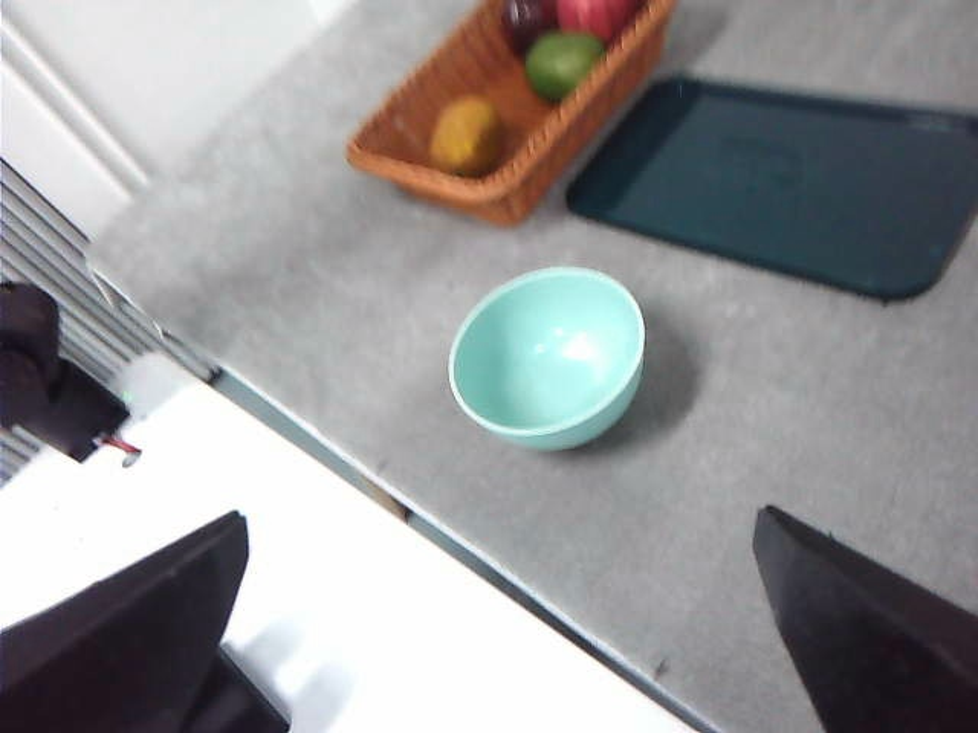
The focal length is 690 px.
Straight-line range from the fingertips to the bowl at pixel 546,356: 34 cm.
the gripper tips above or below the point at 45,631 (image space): Above.
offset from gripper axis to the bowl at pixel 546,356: Right by 3 cm and down by 9 cm.
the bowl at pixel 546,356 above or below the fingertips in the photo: Above.
